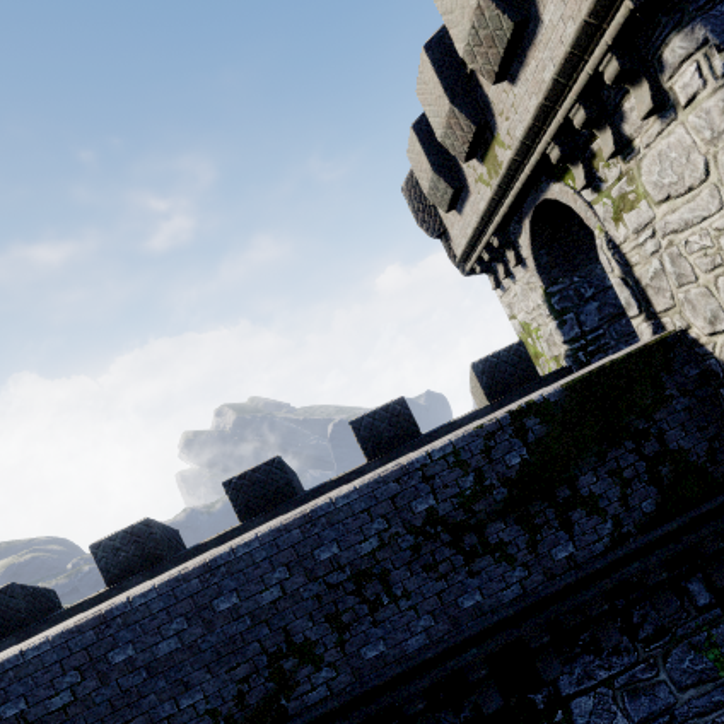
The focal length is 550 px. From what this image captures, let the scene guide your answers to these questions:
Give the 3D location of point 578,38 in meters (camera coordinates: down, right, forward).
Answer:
(-3.97, 2.70, 6.87)

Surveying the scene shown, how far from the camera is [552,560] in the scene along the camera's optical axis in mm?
7425

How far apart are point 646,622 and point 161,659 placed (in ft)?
23.1

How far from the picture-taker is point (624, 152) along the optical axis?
763 cm

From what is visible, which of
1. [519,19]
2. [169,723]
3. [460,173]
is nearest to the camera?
[169,723]

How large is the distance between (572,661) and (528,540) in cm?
212

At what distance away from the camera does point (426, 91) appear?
1109cm

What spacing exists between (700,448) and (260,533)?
21.3 ft

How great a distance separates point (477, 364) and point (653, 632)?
6246mm

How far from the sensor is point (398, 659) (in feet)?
23.8

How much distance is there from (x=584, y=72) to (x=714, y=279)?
10.4 ft

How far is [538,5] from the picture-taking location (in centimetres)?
741

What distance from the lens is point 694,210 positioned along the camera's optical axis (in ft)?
22.2

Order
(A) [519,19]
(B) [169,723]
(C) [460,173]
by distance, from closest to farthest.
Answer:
(B) [169,723] < (A) [519,19] < (C) [460,173]

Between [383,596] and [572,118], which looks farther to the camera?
[572,118]

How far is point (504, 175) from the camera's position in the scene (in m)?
10.4

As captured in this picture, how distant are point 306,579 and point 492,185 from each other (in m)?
8.31

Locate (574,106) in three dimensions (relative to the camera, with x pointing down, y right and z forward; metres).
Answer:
(-3.56, 3.02, 7.74)

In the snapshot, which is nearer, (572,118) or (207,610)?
(207,610)

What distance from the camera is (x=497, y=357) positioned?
39.8ft

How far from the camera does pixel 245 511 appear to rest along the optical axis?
1173 cm

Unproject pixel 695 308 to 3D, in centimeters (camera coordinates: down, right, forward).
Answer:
(-74, 474, 744)
